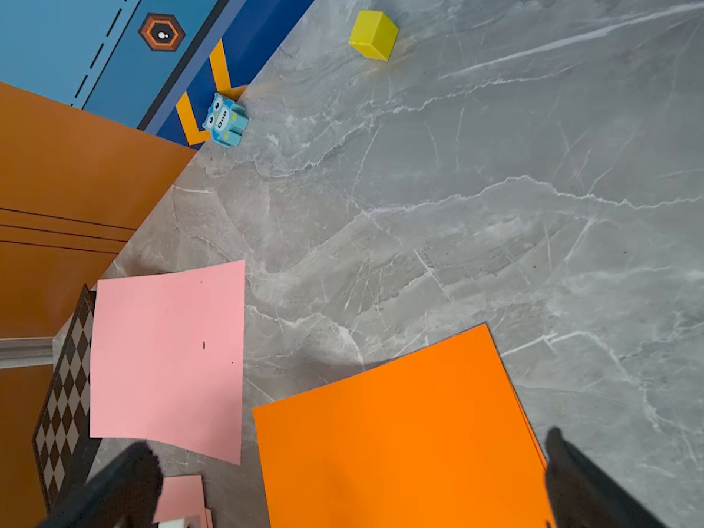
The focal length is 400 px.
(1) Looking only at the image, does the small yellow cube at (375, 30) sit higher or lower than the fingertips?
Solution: The small yellow cube at (375, 30) is higher in the image.
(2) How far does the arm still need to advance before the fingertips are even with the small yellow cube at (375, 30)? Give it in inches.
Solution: For the fingertips to be even with the small yellow cube at (375, 30), the arm must advance 13 inches.
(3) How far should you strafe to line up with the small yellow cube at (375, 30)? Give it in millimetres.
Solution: I need to move sideways to line up with the small yellow cube at (375, 30), and the move is 20 millimetres right.
